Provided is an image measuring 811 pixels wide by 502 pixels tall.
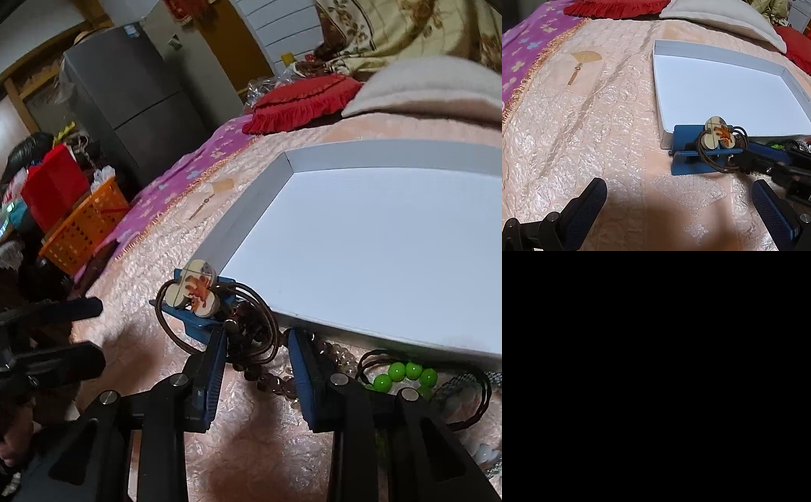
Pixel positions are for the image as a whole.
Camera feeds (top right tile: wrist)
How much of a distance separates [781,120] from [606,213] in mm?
305

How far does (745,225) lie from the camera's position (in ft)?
0.469

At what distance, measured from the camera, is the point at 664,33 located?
362mm

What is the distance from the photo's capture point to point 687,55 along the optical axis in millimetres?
324

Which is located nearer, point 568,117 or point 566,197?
point 566,197

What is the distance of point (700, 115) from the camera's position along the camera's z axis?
0.230m

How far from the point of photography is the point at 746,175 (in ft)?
0.594

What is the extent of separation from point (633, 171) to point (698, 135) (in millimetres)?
75

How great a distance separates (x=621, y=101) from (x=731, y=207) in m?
0.184

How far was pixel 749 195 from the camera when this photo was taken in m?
0.165

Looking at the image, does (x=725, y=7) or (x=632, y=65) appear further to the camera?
(x=725, y=7)

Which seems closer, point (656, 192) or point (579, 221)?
point (579, 221)

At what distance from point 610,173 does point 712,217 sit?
111mm

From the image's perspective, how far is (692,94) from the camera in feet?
0.835

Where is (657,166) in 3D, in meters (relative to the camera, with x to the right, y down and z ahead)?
(0.000, 0.043, 0.180)

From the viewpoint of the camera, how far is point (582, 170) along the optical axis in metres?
0.164

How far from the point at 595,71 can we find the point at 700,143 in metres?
0.216

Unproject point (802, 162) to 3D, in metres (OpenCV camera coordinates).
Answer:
(0.165, 0.040, 0.142)

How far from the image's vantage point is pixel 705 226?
5.61 inches

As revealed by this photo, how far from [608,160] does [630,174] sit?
0.028 meters

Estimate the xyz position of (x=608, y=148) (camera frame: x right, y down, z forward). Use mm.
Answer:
(-53, 24, 184)

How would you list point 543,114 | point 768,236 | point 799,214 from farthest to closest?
1. point 543,114
2. point 768,236
3. point 799,214

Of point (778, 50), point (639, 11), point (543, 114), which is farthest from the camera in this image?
point (778, 50)
